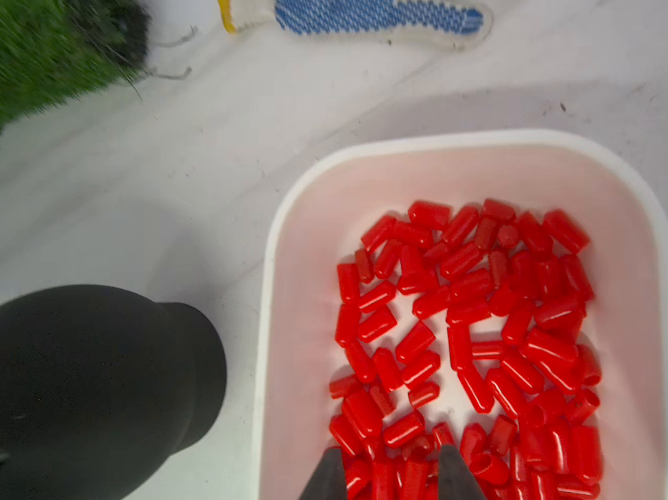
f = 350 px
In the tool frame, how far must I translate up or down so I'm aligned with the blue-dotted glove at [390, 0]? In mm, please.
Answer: 131 mm up.
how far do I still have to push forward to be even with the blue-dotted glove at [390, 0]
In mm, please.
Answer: Roughly 213 mm.
